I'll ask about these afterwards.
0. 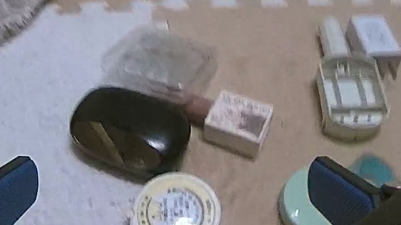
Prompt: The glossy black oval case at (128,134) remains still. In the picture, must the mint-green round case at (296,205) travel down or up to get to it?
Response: up

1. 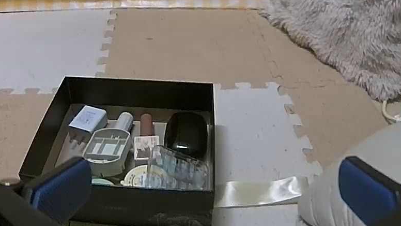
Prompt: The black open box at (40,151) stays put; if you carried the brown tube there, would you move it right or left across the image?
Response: left

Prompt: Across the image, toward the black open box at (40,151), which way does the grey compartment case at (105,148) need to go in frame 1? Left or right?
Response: left

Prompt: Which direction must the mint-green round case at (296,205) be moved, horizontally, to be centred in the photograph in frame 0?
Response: left

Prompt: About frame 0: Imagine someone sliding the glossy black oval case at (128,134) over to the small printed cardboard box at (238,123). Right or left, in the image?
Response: right

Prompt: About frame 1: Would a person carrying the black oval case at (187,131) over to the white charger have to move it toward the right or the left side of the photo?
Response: left

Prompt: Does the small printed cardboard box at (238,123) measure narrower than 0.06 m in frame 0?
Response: Yes

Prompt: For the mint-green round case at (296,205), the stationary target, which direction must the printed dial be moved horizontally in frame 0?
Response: right

